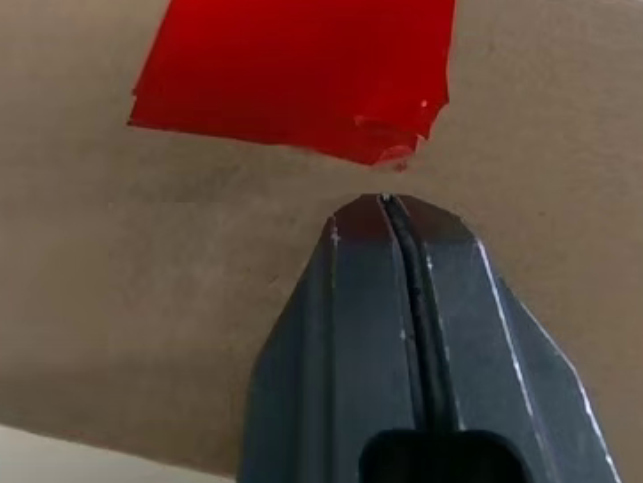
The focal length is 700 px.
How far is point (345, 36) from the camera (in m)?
0.115
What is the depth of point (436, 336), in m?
0.064
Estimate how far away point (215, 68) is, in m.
0.112
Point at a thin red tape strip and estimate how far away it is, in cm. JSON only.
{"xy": [306, 31], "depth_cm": 11.5}
